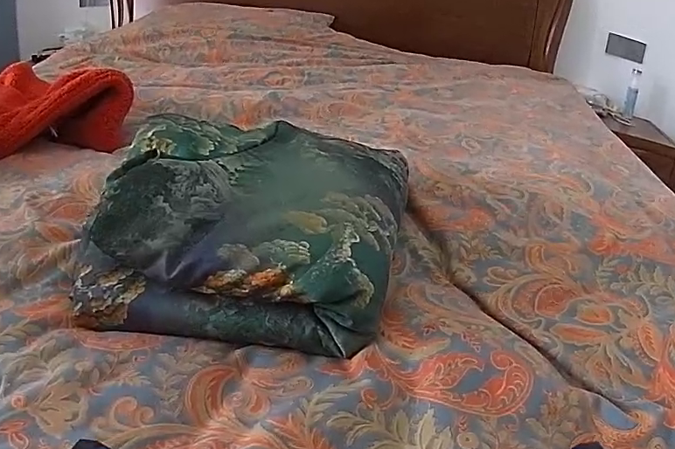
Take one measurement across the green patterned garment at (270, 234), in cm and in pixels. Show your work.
Actual size ≈ 24.4 cm
Edges: (93, 213), (395, 249)
Apparent size = √((395 - 93)² + (249 - 213)²) = 304 px
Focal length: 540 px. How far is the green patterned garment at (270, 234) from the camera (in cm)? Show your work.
Distance = focal length · actual size / apparent size = 540 · 24.4 / 304 = 43.3 cm
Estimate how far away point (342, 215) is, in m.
0.435
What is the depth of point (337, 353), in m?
0.411
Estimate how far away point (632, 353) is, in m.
0.471
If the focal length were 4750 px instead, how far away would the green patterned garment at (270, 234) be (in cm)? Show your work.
Distance = focal length · actual size / apparent size = 4750 · 24.4 / 304 = 381.2 cm
